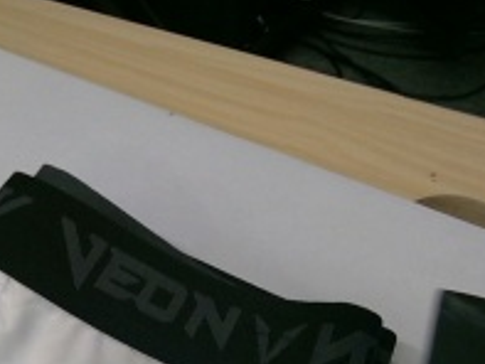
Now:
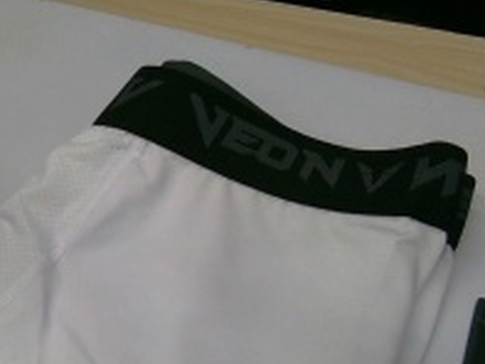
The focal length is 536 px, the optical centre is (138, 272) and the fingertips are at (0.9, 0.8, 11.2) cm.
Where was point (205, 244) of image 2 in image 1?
out of view
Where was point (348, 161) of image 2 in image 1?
[244, 312]
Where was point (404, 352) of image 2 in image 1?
out of view
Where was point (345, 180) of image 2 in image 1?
[238, 342]
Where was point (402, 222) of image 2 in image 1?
out of view
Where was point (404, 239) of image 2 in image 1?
out of view
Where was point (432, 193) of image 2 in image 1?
out of view
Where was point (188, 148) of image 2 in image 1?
[55, 290]
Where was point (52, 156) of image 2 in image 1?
out of view
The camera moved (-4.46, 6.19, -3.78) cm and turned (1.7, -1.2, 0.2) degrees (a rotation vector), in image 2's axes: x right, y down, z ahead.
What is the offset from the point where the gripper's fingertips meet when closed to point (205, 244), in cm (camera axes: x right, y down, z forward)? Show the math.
Match in image 1: out of view, so can't triangulate
Depth ≈ 20.7 cm
Right of the camera = (x − centre x) × depth / focal length = (205 − 138) × 20.7 / 536 = 2.6 cm
Down from the camera = (y − centre y) × depth / focal length = (244 − 272) × 20.7 / 536 = -1.1 cm
From the fingertips = (right, down, depth) − fingertips = (2.6, -1.1, 20.7) − (0.9, 0.8, 11.2) = (1.7, -1.9, 9.5) cm
Between the fingers? no
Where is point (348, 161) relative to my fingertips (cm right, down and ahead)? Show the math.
Match in image 1: (244, 312)
Lens distortion: small
With the camera's turn undone = (244, 312) rotated by (-1.7, 1.2, -0.2) degrees = (256, 328)
Shift in y = 328 − 161 = 167 px
Pixels from centre = 328 − 272 = 56 px
Depth = (focal length × move down − pixels from centre × move ahead) / shift = (536 × 6.19 − 56 × (-3.78)) / 167 = (3317.84 − (-211.68)) / 167 = 3529.52 / 167 = 21.1 cm
Right of the camera = (x − centre x) × depth / focal length = (348 − 138) × 21.1 / 536 = 8.3 cm
Down from the camera = (y − centre y) × depth / focal length = (161 − 272) × 21.1 / 536 = -4.4 cm
From the fingertips = (right, down, depth) − fingertips = (8.3, -4.4, 21.1) − (0.9, 0.8, 11.2) = (7.4, -5.2, 9.9) cm
Between the fingers? no
